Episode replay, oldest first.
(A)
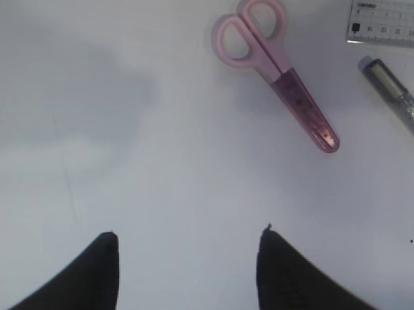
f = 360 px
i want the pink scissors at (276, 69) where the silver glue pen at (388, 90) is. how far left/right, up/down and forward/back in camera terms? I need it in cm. 8.0 centimetres to the right, 1.4 centimetres down and 0.6 centimetres forward
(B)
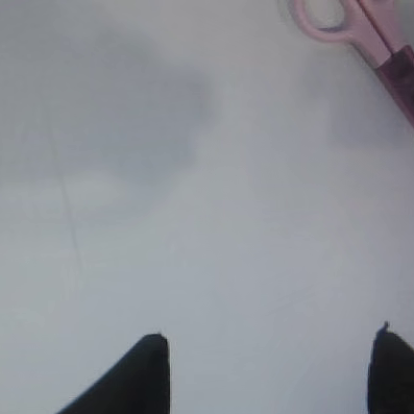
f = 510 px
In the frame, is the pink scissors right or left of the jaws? right
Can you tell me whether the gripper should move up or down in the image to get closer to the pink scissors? up
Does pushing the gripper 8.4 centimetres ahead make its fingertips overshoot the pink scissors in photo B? no
